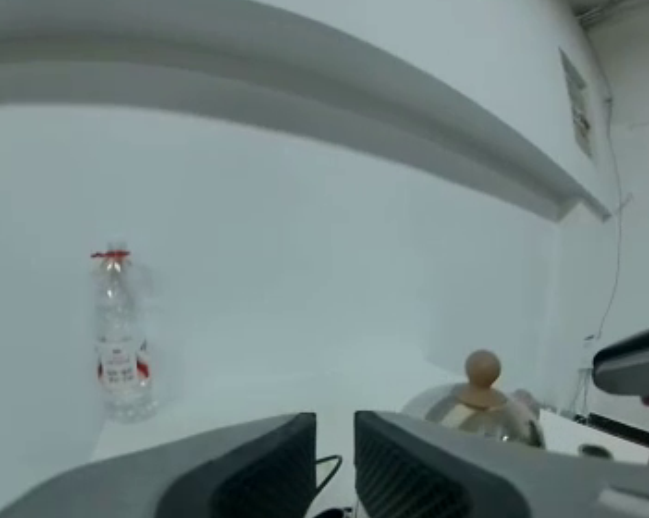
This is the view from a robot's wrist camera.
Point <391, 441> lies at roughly 3.1 inches from the camera.
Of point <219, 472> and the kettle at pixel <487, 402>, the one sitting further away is the kettle at pixel <487, 402>.
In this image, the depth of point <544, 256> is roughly 43.8 inches.
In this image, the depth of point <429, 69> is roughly 20.9 inches.
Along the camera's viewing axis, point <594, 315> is 41.5 inches out.
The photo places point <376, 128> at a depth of 26.2 inches.
